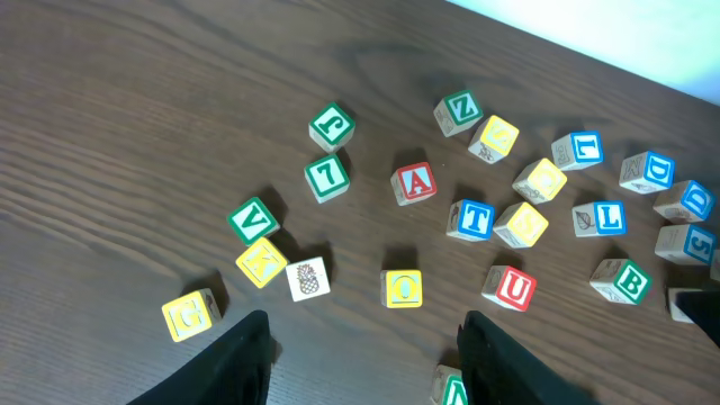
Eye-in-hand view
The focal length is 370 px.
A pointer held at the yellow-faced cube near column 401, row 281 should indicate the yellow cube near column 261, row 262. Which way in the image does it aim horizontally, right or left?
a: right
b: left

b

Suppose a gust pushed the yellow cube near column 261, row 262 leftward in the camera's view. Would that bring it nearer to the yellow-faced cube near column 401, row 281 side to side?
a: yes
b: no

b

